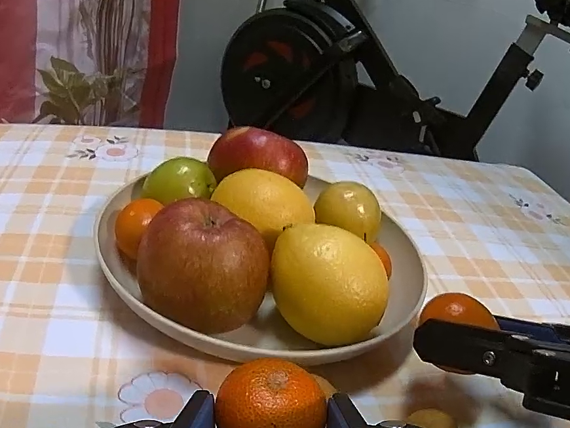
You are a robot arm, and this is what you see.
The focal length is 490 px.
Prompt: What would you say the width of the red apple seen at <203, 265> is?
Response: 63 millimeters.

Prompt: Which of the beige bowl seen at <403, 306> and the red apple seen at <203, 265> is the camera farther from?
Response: The beige bowl.

